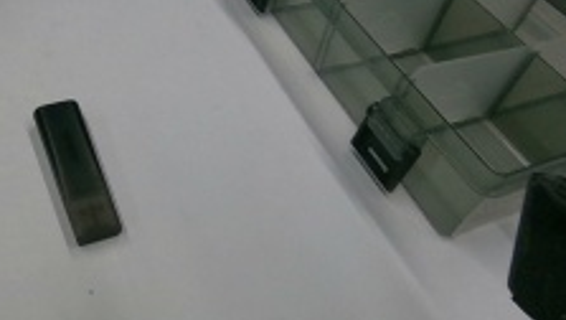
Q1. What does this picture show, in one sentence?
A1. A small dark bar-shaped object lies on a white surface beside a translucent grey plastic box with compartments, with part of a black object at the right edge.

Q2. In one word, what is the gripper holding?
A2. Nothing

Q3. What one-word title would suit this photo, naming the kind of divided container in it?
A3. Organizer

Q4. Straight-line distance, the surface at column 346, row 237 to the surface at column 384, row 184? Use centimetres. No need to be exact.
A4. 3 cm

